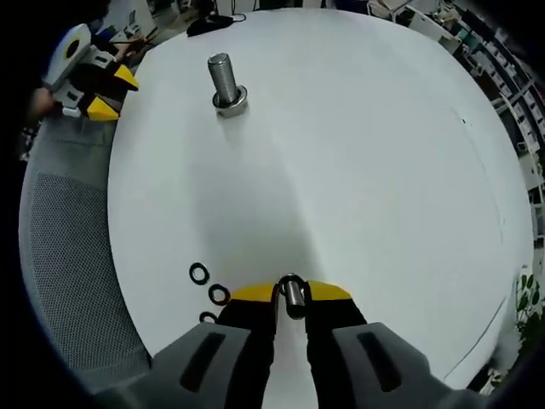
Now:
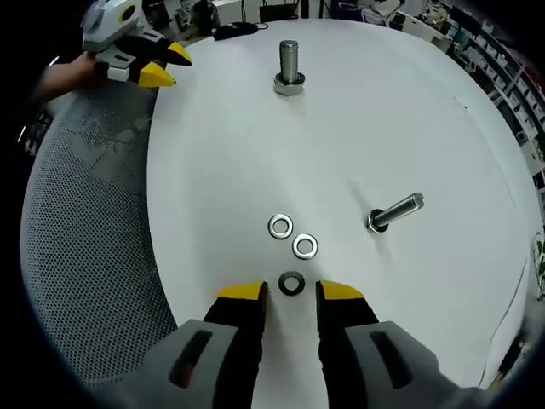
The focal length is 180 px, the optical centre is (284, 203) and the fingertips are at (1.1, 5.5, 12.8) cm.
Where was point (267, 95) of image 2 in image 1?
[207, 118]
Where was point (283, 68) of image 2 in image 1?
[219, 88]
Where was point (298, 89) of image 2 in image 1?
[239, 108]
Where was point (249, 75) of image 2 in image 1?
[200, 89]
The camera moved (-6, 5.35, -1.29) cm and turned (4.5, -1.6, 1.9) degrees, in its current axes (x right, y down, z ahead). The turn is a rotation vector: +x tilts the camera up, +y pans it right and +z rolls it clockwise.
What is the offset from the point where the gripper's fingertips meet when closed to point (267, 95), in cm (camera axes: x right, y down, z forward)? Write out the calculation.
In image 1: (207, 118)
Lens distortion: too large to triangulate
Estimated depth ≈ 18.9 cm
Right of the camera ≈ -2.0 cm
Down from the camera ≈ -13.0 cm
From the fingertips = (right, down, depth) − fingertips = (-2.0, -13.0, 18.9) − (1.1, 5.5, 12.8) = (-3.1, -18.5, 6.1) cm
Would the fingertips close on that exact spot? no
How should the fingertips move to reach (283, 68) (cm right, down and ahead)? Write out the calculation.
In image 1: (219, 88)
Lens distortion: too large to triangulate
Estimated depth ≈ 15.5 cm
Right of the camera ≈ 0.0 cm
Down from the camera ≈ -14.7 cm
From the fingertips = (right, down, depth) − fingertips = (0.0, -14.7, 15.5) − (1.1, 5.5, 12.8) = (-1.1, -20.2, 2.7) cm
Would the fingertips close on that exact spot? no
